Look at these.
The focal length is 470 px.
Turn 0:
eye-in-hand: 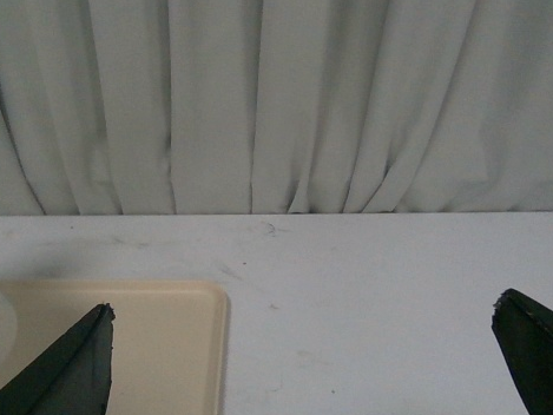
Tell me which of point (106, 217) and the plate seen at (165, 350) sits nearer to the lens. the plate seen at (165, 350)
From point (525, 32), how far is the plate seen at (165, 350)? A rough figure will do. 481 mm
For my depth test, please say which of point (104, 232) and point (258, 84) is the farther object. point (104, 232)
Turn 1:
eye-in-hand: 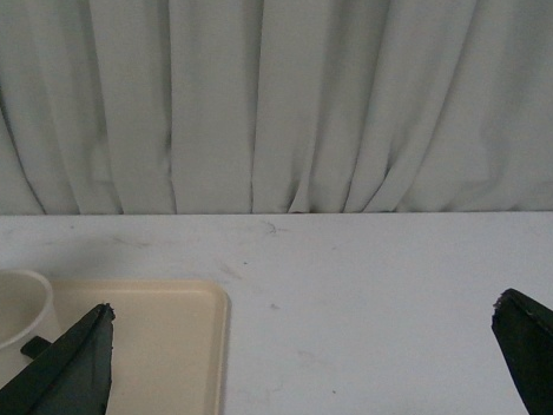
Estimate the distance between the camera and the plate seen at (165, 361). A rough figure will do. 411 mm
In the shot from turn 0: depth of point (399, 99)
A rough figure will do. 522 mm
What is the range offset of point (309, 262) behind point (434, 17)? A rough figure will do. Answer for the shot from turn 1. 81 mm
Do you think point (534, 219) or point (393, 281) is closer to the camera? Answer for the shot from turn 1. point (393, 281)
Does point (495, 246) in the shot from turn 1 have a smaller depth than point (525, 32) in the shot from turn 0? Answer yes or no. no
